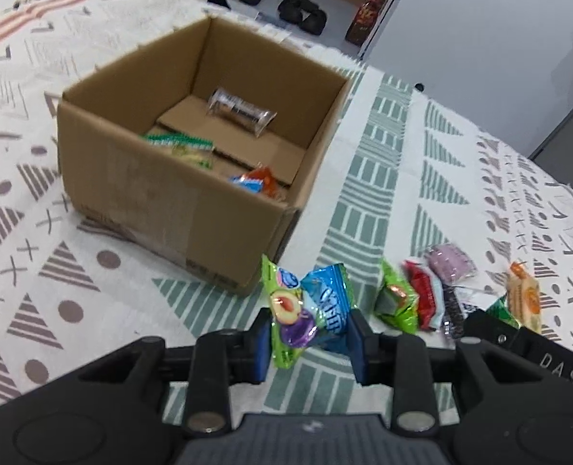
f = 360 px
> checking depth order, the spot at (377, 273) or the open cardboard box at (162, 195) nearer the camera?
The open cardboard box at (162, 195)
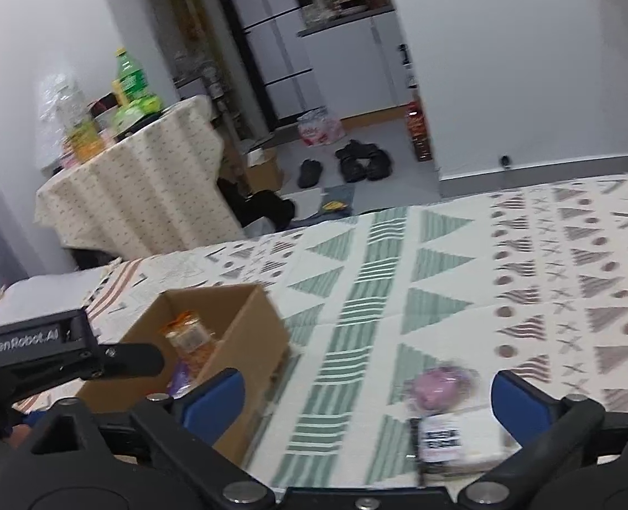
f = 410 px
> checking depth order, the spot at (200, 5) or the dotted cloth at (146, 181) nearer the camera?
The dotted cloth at (146, 181)
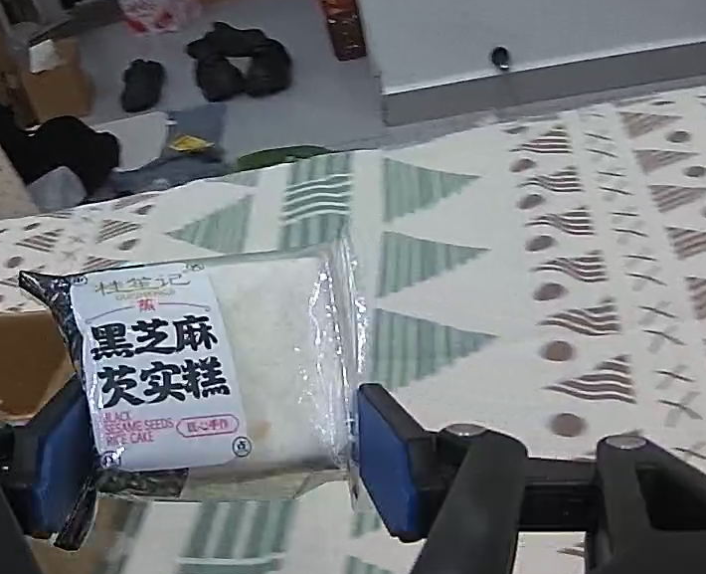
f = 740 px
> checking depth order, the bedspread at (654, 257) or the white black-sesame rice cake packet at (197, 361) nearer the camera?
The white black-sesame rice cake packet
